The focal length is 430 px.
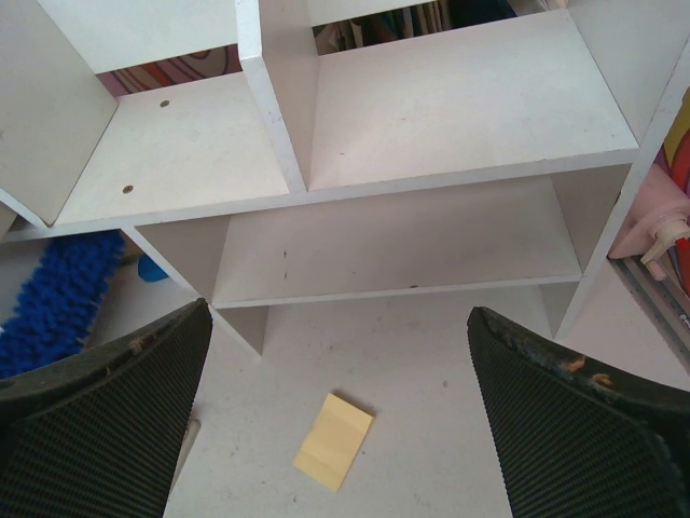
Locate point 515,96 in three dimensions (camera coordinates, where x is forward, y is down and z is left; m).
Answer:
(0.260, -0.102, -0.105)

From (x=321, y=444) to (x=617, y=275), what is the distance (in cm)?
35.1

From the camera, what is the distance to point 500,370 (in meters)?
0.120

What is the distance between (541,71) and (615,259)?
28.4 cm

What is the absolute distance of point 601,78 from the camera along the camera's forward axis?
0.252 metres

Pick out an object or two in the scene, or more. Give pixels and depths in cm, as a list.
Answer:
- divider (275, 108): 21.3 cm

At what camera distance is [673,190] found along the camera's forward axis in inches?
15.92

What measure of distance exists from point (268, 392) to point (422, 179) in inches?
12.21

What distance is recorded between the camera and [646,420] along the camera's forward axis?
2.49 inches

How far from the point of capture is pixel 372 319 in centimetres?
48.0

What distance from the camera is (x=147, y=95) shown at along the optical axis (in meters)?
0.366

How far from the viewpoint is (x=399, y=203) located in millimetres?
402

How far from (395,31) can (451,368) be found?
0.363 metres

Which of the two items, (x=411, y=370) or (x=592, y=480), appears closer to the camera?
(x=592, y=480)

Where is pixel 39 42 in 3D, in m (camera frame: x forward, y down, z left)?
(0.298, -0.156, 0.215)

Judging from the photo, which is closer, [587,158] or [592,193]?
[587,158]

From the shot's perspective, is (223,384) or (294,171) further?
(223,384)

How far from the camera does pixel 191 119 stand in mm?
330
